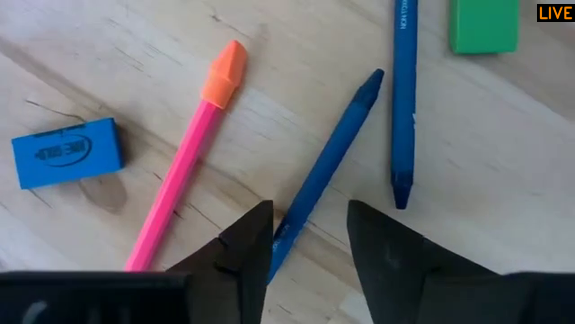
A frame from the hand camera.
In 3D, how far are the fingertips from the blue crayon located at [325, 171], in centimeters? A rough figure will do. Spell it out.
two centimetres

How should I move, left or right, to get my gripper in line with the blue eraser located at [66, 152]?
left

